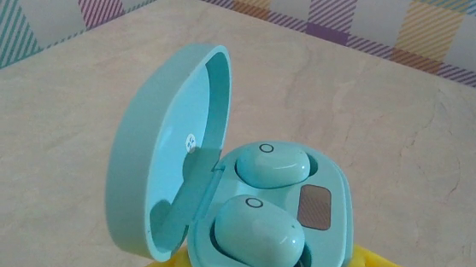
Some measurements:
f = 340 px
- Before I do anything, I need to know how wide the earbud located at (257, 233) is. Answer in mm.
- 14 mm
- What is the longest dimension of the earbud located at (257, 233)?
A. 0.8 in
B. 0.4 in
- A
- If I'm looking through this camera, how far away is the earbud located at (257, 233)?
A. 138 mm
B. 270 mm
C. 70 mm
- C
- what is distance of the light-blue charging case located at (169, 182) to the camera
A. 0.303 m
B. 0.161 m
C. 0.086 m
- C
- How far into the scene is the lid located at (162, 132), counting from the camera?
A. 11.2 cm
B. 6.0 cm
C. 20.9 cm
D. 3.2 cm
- B
